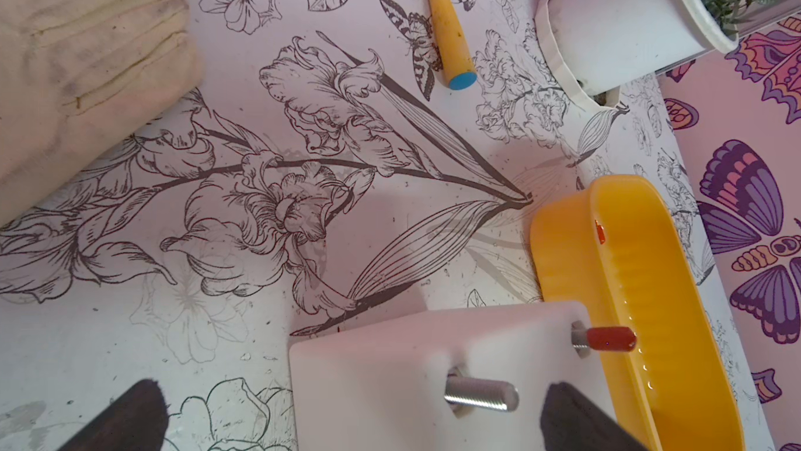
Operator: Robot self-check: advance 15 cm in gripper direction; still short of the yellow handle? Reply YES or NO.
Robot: YES
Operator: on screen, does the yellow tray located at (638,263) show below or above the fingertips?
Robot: above
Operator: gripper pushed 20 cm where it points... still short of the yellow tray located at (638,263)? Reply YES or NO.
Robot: YES
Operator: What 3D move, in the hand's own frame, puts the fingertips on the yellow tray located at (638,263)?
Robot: right by 29.3 cm, down by 16.5 cm, forward by 26.4 cm
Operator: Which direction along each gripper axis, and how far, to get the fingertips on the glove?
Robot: left by 15.6 cm, up by 6.0 cm, forward by 11.9 cm
